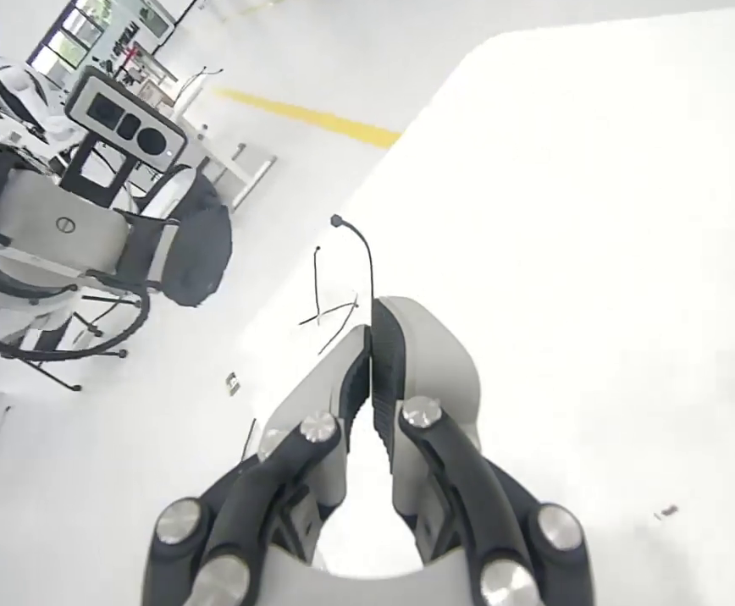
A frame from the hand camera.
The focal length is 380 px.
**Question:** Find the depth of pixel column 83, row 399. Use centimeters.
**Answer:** 267 cm

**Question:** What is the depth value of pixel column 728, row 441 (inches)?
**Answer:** 8 in

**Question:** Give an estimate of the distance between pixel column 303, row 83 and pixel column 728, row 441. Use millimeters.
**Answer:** 3468 mm

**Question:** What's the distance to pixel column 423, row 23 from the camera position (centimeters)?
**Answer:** 232 cm

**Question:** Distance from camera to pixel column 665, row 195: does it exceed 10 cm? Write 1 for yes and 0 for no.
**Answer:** 1

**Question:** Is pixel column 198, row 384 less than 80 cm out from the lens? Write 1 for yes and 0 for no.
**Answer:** 0

